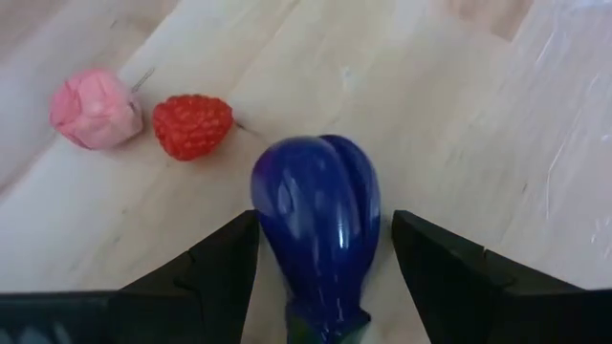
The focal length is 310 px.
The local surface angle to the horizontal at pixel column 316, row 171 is 7 degrees.
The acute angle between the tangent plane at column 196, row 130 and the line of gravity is 70 degrees.
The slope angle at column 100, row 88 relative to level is 23 degrees.
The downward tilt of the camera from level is 75 degrees.
